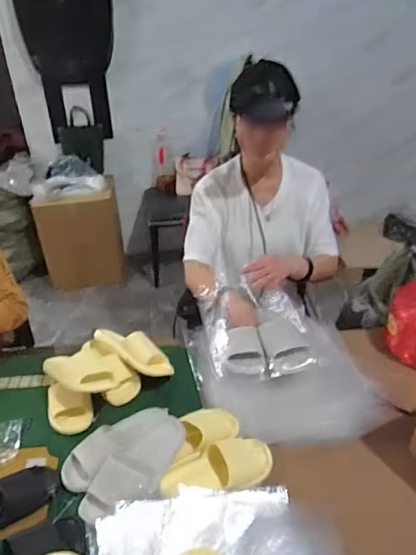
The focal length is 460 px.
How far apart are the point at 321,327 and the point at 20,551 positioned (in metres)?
0.825

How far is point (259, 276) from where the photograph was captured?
4.036ft

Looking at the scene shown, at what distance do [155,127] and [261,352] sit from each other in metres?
1.588

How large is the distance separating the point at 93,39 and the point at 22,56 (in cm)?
32.5

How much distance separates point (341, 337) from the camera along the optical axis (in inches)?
46.57

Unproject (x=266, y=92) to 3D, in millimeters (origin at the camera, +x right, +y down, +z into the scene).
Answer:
(131, -423, 1193)

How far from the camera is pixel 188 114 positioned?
2290mm

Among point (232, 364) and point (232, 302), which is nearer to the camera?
point (232, 364)

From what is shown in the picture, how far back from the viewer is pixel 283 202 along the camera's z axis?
1.315 meters

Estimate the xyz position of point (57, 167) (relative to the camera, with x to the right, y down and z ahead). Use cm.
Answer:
(-71.5, -50.7, 220.9)

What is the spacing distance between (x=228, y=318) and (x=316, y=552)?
1.905 ft

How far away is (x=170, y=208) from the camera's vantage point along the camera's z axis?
94.89 inches

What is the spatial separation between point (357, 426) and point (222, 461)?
314 mm

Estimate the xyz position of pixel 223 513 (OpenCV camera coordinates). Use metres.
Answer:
(0.029, 0.404, 0.733)

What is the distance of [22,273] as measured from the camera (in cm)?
232.0

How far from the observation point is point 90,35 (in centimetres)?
213.7

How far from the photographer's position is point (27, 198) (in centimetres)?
219.7

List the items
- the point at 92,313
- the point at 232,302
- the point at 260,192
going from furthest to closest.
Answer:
the point at 92,313 → the point at 260,192 → the point at 232,302

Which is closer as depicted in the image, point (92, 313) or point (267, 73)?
point (267, 73)

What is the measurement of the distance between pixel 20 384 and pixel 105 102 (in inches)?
63.44

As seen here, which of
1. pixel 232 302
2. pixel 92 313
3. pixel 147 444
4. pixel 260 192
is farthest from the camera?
pixel 92 313

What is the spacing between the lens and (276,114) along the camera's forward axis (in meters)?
1.201

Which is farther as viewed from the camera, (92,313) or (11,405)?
(92,313)
